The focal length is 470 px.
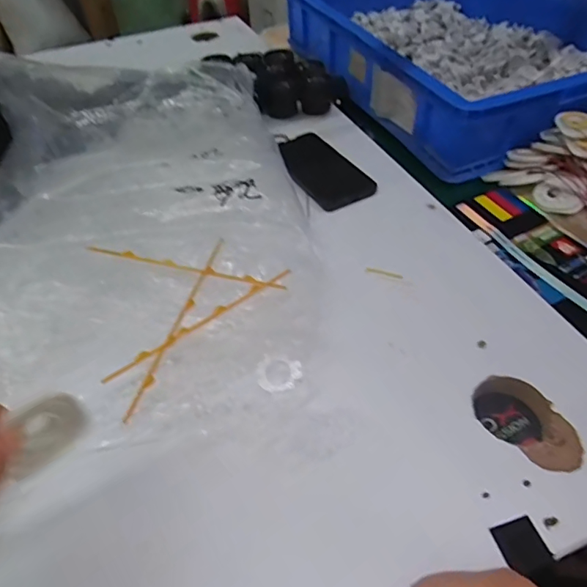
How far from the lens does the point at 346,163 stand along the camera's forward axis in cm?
63.0

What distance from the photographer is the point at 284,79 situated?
0.73m

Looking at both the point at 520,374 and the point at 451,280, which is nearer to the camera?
the point at 520,374

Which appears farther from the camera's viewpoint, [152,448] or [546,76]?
[546,76]

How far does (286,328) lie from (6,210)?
32.3 cm

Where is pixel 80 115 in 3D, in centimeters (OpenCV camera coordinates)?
(-27.2, -22.8, 60.1)

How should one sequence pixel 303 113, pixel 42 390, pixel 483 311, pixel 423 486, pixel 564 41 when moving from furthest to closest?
1. pixel 564 41
2. pixel 303 113
3. pixel 483 311
4. pixel 42 390
5. pixel 423 486

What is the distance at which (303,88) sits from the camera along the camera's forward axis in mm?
731

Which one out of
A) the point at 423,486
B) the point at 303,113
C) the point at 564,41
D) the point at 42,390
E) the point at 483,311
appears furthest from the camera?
the point at 564,41

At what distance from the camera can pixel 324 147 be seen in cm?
66.0

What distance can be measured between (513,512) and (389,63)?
23.98 inches

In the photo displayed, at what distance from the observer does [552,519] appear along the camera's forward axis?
0.33 meters

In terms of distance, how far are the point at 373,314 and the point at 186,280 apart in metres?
0.18

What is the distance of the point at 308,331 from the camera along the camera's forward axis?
1.393 feet

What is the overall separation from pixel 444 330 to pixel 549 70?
22.96 inches

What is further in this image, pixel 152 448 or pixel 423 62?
pixel 423 62

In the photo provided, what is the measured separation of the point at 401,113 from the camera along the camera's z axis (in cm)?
73.9

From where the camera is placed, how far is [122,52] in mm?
1017

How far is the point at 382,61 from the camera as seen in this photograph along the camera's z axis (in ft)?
2.31

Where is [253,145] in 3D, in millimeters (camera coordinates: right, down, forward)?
(-50, -182, 578)

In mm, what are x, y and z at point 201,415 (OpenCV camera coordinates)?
(-75, 99, 383)

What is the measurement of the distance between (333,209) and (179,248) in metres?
0.21

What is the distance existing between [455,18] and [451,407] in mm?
959
